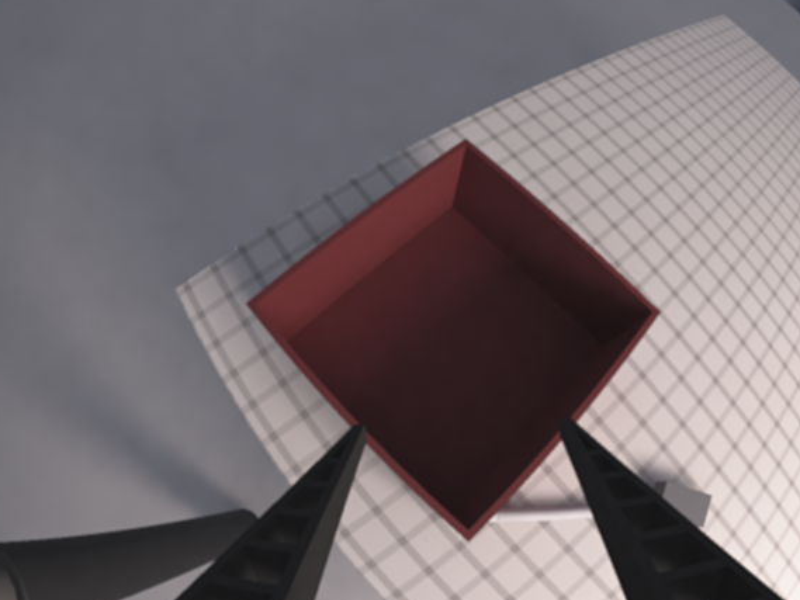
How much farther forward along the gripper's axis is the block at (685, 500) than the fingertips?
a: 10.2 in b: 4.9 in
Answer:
b
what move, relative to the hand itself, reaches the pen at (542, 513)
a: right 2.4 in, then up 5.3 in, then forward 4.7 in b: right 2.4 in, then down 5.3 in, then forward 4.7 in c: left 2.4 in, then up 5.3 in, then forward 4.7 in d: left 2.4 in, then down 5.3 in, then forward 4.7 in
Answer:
b
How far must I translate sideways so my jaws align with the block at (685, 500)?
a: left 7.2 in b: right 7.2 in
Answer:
b
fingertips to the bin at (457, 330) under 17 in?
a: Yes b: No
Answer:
a
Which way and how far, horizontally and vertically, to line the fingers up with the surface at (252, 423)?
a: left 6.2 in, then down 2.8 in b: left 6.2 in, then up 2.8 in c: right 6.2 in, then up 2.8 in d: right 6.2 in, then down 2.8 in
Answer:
a
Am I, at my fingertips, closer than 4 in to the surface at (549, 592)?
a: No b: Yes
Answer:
a
